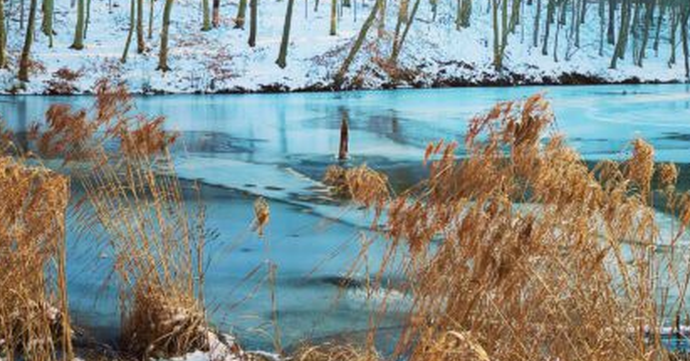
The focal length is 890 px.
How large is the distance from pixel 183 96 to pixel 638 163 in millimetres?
27133

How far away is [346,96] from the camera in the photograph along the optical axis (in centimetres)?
3211

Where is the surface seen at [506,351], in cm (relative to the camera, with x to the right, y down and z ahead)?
(72, 76, 402)

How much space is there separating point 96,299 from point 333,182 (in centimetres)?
645

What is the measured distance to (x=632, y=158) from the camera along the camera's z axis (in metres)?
4.84

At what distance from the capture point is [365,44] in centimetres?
3638

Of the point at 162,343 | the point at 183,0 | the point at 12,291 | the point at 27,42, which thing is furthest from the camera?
the point at 183,0

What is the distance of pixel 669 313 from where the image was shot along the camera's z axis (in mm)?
8051

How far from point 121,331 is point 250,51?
28.6 m

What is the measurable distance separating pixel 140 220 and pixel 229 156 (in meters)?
11.2

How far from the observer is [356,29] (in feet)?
131

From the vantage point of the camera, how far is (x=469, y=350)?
3.66 metres

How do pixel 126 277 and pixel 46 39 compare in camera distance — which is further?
pixel 46 39

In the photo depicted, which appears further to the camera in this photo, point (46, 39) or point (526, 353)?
point (46, 39)

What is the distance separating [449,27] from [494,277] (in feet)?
132

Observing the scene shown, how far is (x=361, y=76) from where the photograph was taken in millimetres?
34985

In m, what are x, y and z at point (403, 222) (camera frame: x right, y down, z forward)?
(0.33, 0.22, 4.88)

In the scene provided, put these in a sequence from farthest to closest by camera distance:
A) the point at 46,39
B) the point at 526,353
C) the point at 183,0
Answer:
the point at 183,0
the point at 46,39
the point at 526,353

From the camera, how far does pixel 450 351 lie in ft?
10.5

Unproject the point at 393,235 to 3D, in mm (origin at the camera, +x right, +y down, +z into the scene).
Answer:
(275, 291, 4893)

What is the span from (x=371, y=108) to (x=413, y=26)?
47.6 ft

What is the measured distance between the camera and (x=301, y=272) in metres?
9.82

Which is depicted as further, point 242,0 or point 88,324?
point 242,0
